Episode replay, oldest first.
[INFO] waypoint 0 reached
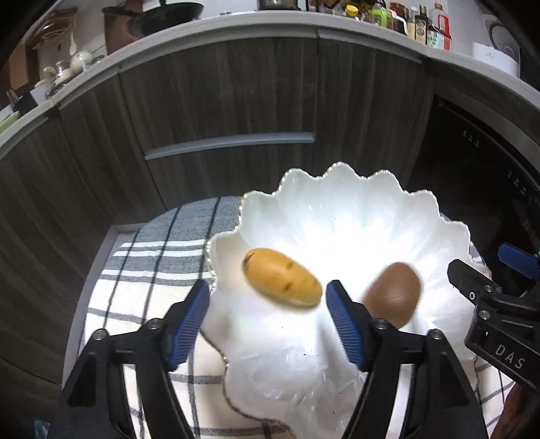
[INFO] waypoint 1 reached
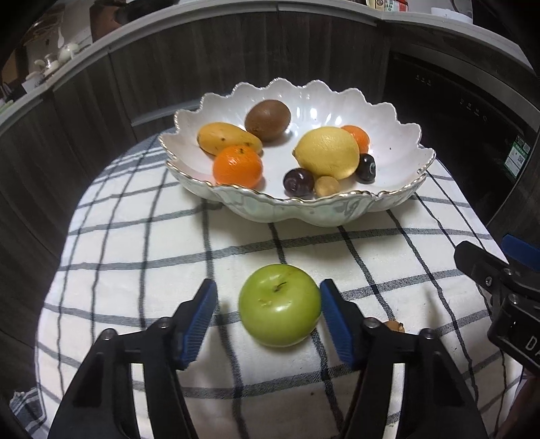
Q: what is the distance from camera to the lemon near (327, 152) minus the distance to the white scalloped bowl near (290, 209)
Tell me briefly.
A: By about 1.9 inches.
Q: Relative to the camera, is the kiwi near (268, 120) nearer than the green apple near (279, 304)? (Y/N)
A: N
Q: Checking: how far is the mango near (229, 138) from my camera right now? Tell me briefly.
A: Depth: 8.0 inches.
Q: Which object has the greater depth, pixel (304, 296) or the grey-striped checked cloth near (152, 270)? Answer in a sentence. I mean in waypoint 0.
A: My answer is the grey-striped checked cloth near (152, 270).
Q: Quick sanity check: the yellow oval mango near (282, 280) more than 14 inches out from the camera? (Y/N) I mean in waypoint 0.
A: N
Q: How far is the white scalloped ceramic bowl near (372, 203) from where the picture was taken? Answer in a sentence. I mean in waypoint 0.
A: It's about 9.2 inches away.
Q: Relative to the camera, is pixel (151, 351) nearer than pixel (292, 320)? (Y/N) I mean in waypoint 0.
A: Y
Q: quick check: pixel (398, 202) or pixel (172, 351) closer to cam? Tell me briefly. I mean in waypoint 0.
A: Going with pixel (172, 351).
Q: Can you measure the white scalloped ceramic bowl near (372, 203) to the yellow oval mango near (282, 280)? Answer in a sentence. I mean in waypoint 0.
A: They're about 6.1 inches apart.
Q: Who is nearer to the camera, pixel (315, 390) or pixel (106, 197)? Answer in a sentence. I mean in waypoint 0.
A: Pixel (315, 390) is the nearer one.
